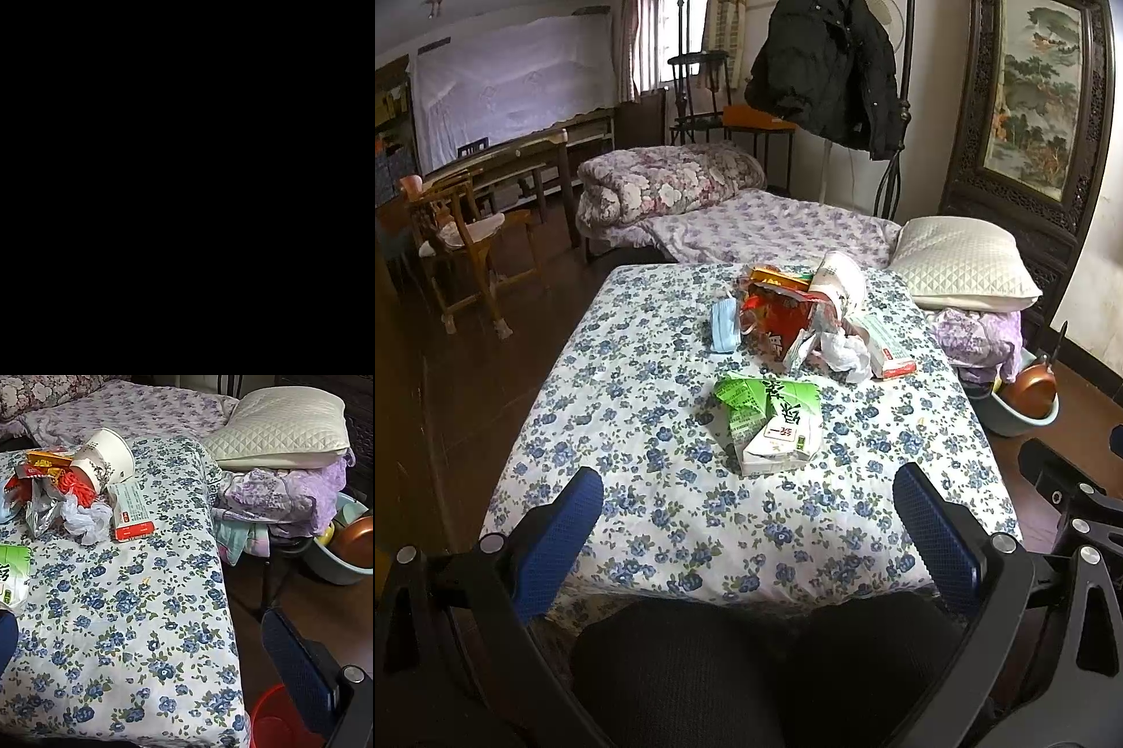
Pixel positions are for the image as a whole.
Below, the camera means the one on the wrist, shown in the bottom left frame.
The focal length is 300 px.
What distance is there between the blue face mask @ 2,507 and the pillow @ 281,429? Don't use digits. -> Fifty-seven centimetres.
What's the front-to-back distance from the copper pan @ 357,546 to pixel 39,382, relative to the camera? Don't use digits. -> Twenty-five centimetres.
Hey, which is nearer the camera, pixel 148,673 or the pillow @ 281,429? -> Pixel 148,673.
